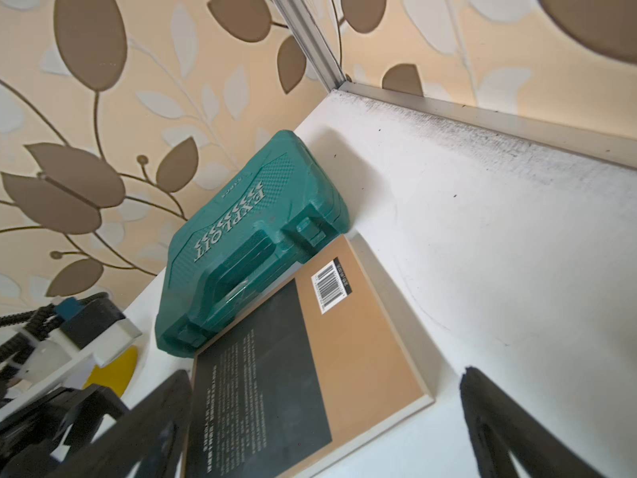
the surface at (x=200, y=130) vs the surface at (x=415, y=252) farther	the surface at (x=200, y=130)
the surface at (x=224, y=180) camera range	21.9 inches
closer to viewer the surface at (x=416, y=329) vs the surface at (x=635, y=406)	the surface at (x=635, y=406)
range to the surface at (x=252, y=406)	8.6 inches
